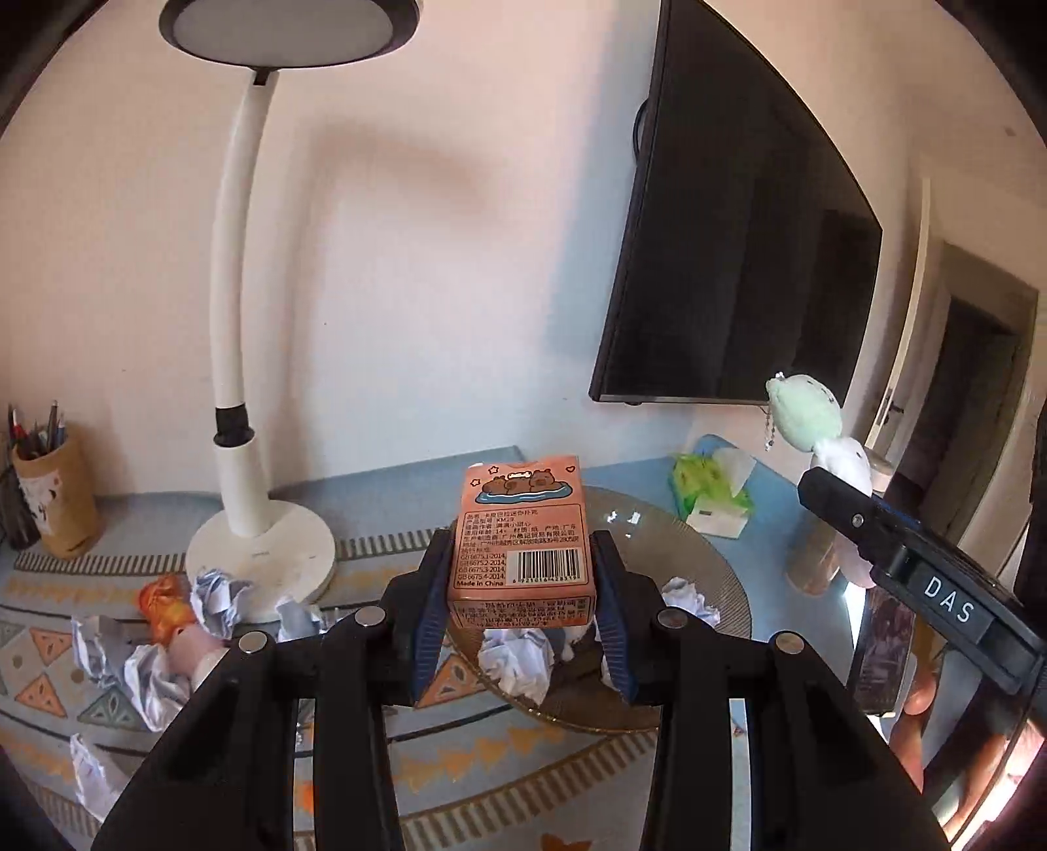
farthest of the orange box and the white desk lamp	the white desk lamp
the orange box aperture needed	1.5 inches
